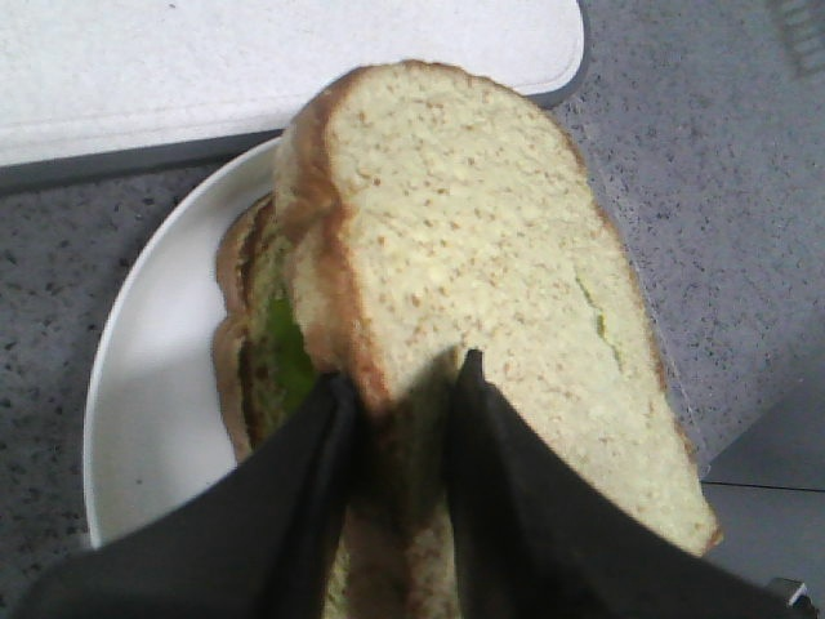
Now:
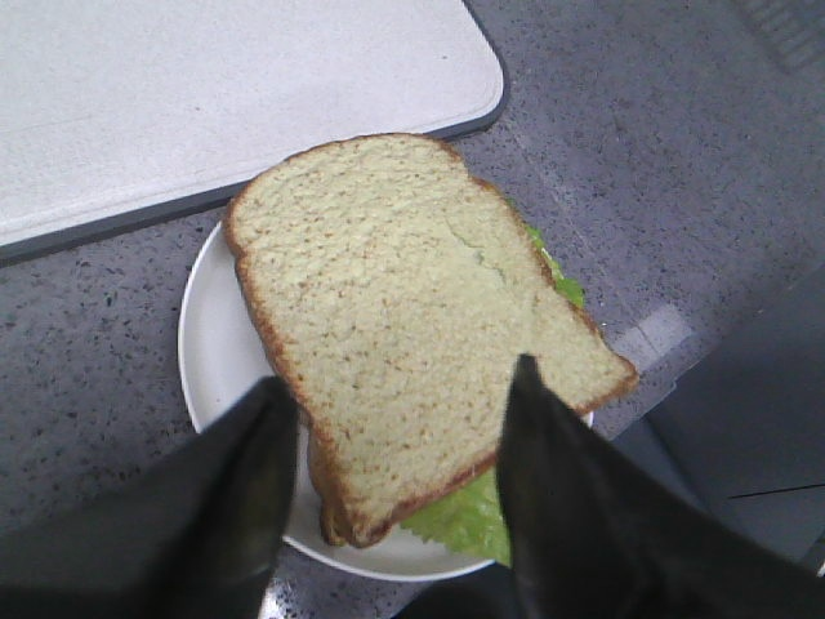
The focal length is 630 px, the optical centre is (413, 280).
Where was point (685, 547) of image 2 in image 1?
on the gripper
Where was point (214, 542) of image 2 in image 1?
on the gripper
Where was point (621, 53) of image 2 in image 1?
[709, 34]
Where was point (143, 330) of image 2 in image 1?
[37, 361]
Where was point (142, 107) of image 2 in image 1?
out of view
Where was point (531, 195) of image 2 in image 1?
hidden
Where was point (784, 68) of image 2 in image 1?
out of view
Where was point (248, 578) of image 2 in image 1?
on the gripper
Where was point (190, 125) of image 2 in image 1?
[155, 30]
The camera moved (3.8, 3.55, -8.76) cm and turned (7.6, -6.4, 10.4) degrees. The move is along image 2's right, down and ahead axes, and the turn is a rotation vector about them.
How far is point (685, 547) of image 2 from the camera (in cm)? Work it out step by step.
Match in image 1: it moves with the camera, so can't triangulate
Estimated depth: about 6.9 cm
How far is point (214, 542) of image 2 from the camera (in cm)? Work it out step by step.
Match in image 1: it moves with the camera, so can't triangulate
Estimated depth: about 7.7 cm
